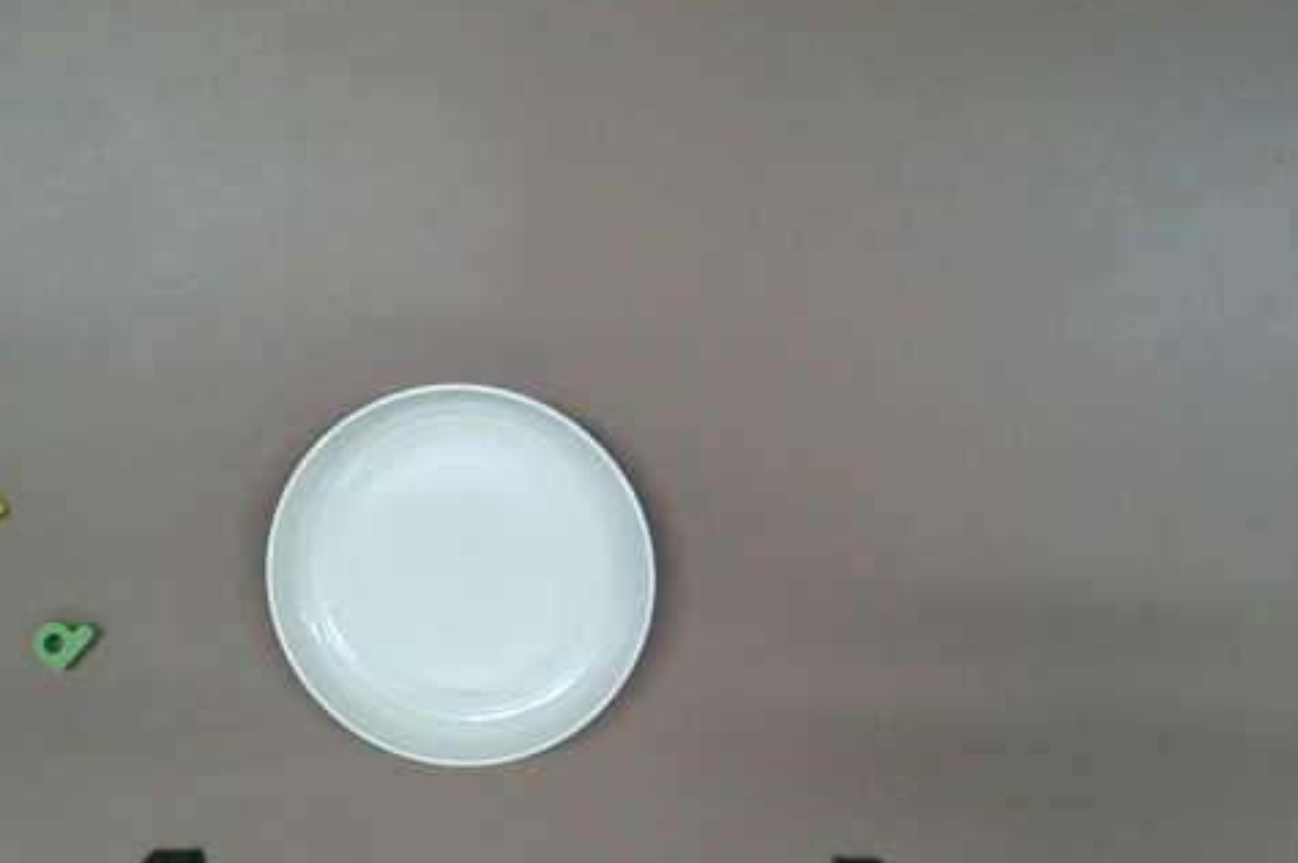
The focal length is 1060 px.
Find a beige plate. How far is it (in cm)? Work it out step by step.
Position in the image: (460, 574)
Endpoints: (266, 576), (657, 576)
Size in pixels = 657 - 266 = 391 px
True size ≈ 20.2 cm
Depth = focal length · true size / size in pixels = 1060 · 20.2 / 391 = 54.8 cm
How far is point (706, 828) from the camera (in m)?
0.580
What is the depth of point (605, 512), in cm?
54.6
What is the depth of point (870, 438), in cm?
54.8
